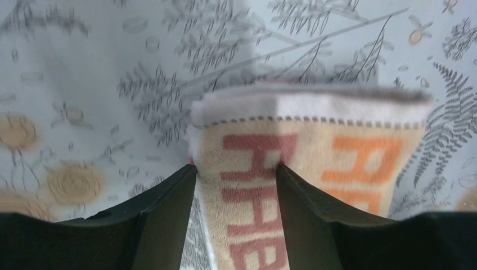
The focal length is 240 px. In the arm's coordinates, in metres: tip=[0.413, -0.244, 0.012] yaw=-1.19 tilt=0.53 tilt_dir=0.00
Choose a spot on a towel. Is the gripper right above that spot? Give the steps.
Towel: pixel (342, 131)
Going straight down, the gripper lands at: (235, 169)
Offset right in the image ≈ 0.066 m
Offset up in the image ≈ 0.022 m
Image right, in the arm's axes = (cos(yaw), sin(yaw)) = (cos(-1.19), sin(-1.19)) = (0.372, -0.928)
Image up, in the arm's axes = (-sin(yaw), cos(yaw)) = (0.928, 0.372)
Move = offset right × image right + offset up × image up = 0.066 × (0.372, -0.928) + 0.022 × (0.928, 0.372) = (0.045, -0.053) m
Target = tip + move = (0.413, -0.244) + (0.045, -0.053) = (0.458, -0.297) m
Distance to move = √(0.045² + (-0.053)²) = 0.070 m
Lined up (within 0.02 m)? 0.070 ≥ 0.02, so no
